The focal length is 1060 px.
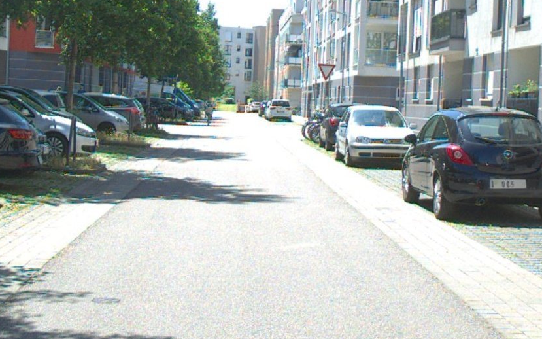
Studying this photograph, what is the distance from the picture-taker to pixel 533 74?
29308 mm

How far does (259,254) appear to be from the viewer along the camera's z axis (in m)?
10.6

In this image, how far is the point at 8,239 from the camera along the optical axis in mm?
11405

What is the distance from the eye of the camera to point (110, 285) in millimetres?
8477

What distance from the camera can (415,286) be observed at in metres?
8.74

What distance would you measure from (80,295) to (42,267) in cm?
133

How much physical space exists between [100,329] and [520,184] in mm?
8242

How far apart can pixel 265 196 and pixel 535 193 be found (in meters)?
4.68

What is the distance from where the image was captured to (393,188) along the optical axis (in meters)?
19.1

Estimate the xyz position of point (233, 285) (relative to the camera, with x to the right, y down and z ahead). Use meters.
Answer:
(-0.31, 0.89, 8.67)

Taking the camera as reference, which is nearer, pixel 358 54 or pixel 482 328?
pixel 482 328

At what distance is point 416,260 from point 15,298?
4.07 m

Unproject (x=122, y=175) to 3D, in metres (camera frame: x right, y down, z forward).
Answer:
(-2.98, 0.10, 21.18)

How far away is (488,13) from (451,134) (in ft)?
61.0

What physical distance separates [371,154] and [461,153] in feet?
36.5

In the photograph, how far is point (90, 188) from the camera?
18226 mm

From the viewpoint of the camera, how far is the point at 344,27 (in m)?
73.5

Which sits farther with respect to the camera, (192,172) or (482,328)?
(192,172)

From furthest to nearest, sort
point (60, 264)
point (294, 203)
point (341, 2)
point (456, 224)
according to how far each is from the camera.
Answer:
point (341, 2)
point (294, 203)
point (456, 224)
point (60, 264)

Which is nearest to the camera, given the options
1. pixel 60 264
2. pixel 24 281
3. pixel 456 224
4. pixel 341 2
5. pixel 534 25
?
pixel 24 281

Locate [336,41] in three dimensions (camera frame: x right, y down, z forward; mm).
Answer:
(4872, -9061, 78025)

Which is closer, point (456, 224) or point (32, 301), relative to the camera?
point (32, 301)

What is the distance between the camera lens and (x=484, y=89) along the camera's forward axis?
32294 mm
